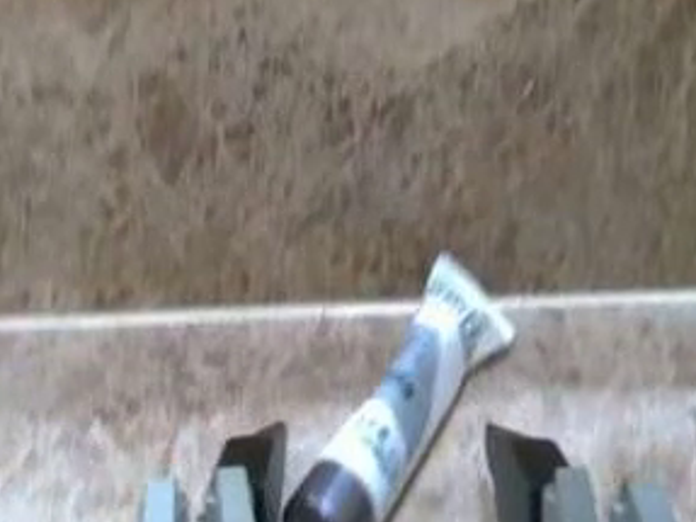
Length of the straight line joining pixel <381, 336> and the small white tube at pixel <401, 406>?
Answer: 6.7 cm
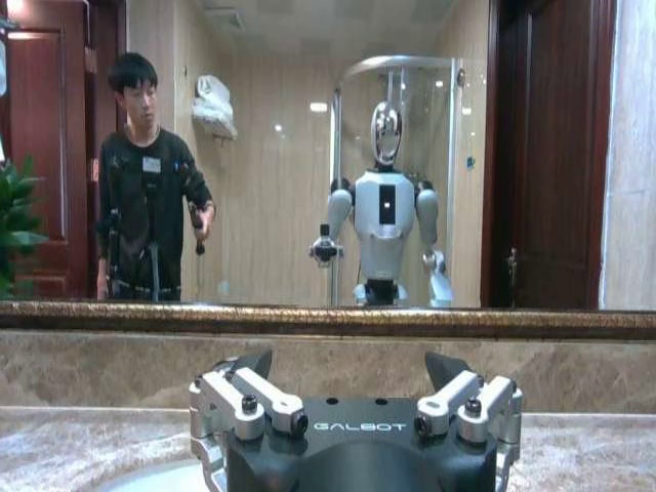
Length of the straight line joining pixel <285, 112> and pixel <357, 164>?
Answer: 67.1 cm
